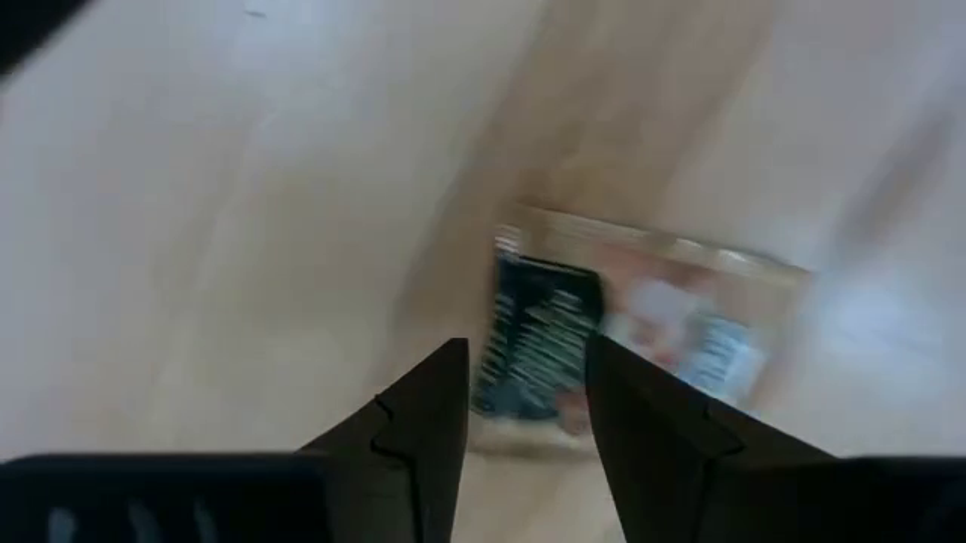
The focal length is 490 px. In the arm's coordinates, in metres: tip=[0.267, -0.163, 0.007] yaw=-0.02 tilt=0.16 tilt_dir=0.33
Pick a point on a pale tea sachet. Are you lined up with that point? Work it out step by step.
Pale tea sachet: pixel (628, 331)
Going straight down, the gripper lands at: (519, 337)
Offset right in the image: about 0.029 m
Offset up in the image: about 0.000 m
Image right, in the arm's axes = (cos(yaw), sin(yaw)) = (cos(-0.02), sin(-0.02)) = (1.000, -0.020)
Image up, in the arm's axes = (-sin(yaw), cos(yaw)) = (0.020, 1.000)
Move = offset right * image right + offset up * image up = 0.029 * (1.000, -0.020) + 0.000 * (0.020, 1.000) = (0.029, -0.001) m
Goal = tip + move = (0.267, -0.163) + (0.029, -0.001) = (0.296, -0.164) m
Distance to move = sqrt(0.029^2 + (-0.001)^2) = 0.029 m
Lined up (within 0.02 m)? 0.029 >= 0.02, so no
